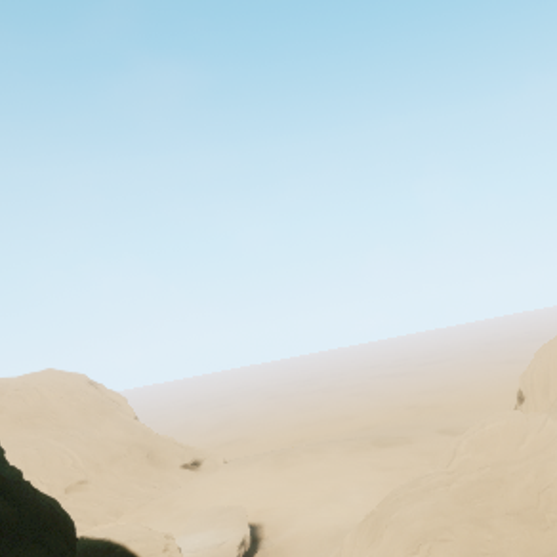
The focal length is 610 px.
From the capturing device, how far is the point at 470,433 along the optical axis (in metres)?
50.3

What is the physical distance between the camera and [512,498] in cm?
4443

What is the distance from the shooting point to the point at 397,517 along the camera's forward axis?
4600cm

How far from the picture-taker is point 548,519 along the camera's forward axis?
4231 cm

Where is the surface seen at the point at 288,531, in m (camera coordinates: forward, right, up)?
(69.05, 1.58, -29.45)

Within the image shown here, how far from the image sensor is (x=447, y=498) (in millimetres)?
45963

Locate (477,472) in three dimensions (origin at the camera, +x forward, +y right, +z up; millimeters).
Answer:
(47543, 16766, -16354)

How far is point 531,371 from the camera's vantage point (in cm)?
6576

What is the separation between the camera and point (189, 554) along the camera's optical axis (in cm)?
6255

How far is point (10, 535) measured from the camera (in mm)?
32166

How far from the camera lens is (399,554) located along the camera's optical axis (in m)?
43.4

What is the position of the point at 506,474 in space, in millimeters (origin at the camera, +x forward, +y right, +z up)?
(46276, 18819, -16227)

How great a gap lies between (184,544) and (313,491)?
749 inches
